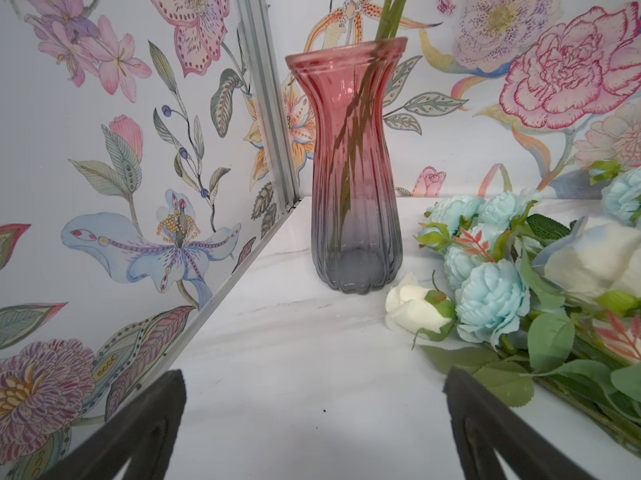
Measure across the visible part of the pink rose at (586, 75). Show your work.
Actual size ≈ 12.5 cm
Edge pixels: (562, 23), (604, 112)
Size in the image = √((604 - 562)² + (112 - 23)²) = 98 px
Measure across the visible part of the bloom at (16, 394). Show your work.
Actual size ≈ 8.3 cm
Edge pixels: (0, 359), (42, 447)
Size in the image = √((42 - 0)² + (447 - 359)²) = 98 px
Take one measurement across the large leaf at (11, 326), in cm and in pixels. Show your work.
Actual size ≈ 2.8 cm
Edge pixels: (3, 307), (18, 341)
Size in the image = √((18 - 3)² + (341 - 307)²) = 37 px
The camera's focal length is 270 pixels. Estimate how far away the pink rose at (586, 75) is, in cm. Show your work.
Depth = focal length · actual size / size in the image = 270 · 12.5 / 98 = 34.4 cm
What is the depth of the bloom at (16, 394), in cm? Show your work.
Depth = focal length · actual size / size in the image = 270 · 8.3 / 98 = 22.9 cm
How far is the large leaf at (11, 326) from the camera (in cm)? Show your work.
Depth = focal length · actual size / size in the image = 270 · 2.8 / 37 = 20.4 cm
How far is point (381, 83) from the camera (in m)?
0.209
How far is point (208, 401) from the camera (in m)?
0.219
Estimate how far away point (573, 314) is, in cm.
18.6
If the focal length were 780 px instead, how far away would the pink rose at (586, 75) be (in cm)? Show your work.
Depth = focal length · actual size / size in the image = 780 · 12.5 / 98 = 99.5 cm
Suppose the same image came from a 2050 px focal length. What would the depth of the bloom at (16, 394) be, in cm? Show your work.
Depth = focal length · actual size / size in the image = 2050 · 8.3 / 98 = 173.6 cm
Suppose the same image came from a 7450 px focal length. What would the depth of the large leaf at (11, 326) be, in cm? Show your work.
Depth = focal length · actual size / size in the image = 7450 · 2.8 / 37 = 563.8 cm
